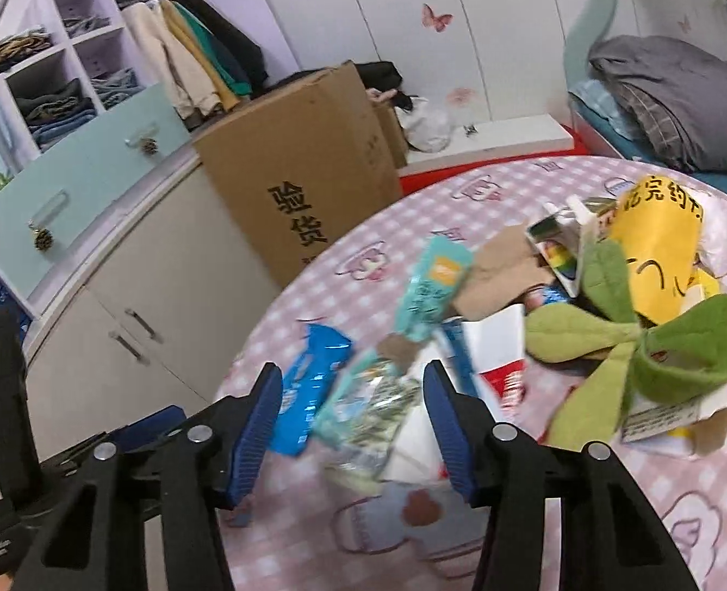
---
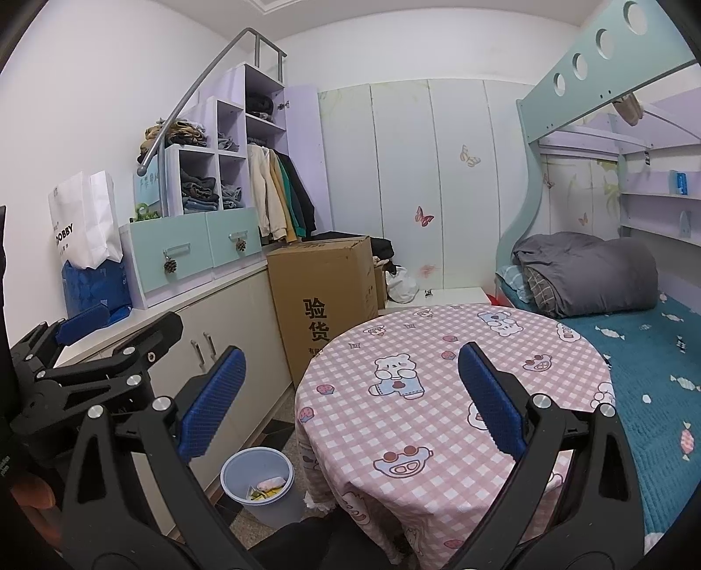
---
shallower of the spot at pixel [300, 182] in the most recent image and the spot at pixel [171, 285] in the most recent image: The spot at pixel [171, 285] in the most recent image.
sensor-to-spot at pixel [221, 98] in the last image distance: 103.7 cm.
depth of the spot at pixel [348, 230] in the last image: 184.1 cm.
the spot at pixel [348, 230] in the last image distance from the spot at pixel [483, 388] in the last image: 178.6 cm.
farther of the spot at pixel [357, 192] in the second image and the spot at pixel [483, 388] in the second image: The spot at pixel [357, 192] in the second image.
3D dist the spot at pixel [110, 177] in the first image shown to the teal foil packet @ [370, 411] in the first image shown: 90.8 cm.
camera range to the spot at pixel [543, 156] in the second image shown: 136.3 cm.
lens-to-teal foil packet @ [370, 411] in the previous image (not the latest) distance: 17.2 cm.
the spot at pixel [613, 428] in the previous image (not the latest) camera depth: 11.2 cm.
